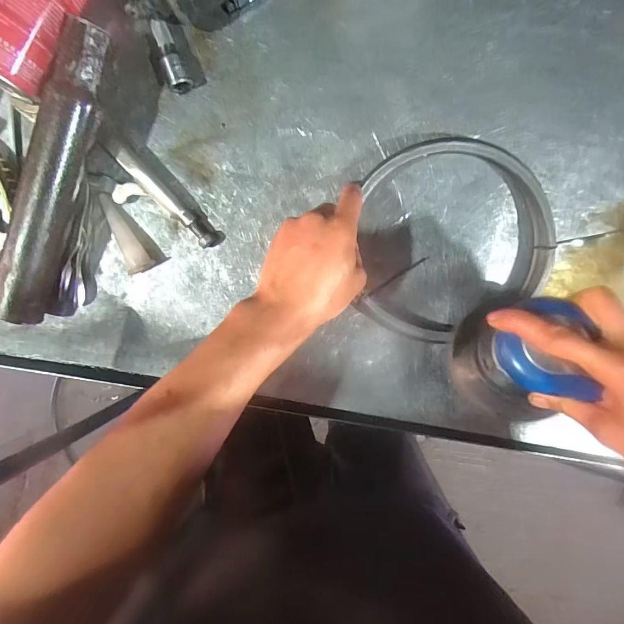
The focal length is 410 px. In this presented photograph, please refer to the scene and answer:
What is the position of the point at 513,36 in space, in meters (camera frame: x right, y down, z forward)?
(0.191, -0.261, 0.386)

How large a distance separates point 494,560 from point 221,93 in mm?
1727

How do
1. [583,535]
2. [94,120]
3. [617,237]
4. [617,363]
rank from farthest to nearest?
[583,535], [617,237], [94,120], [617,363]

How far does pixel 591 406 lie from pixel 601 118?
11.41 inches

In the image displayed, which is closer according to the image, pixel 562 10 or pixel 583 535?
pixel 562 10

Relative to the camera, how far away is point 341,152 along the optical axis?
1.349 ft

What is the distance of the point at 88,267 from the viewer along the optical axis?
1.400 feet

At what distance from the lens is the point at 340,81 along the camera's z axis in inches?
15.92

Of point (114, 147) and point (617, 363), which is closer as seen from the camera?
point (617, 363)

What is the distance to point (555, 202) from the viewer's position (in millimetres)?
406

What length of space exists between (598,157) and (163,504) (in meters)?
0.487

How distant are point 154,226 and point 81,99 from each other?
0.406ft

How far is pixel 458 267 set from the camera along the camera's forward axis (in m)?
0.418

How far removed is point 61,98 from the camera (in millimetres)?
349

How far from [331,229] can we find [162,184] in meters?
0.198

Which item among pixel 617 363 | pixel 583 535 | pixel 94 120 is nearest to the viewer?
pixel 617 363

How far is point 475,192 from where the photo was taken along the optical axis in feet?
1.330

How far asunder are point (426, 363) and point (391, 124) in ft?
0.801

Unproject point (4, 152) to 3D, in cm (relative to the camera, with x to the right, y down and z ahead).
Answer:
(-30.2, -15.6, 40.2)

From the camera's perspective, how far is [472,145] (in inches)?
14.98

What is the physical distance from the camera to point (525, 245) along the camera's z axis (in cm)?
41.2

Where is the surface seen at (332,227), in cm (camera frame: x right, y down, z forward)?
(1.6, -6.8, 32.6)

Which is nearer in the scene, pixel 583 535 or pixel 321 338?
pixel 321 338
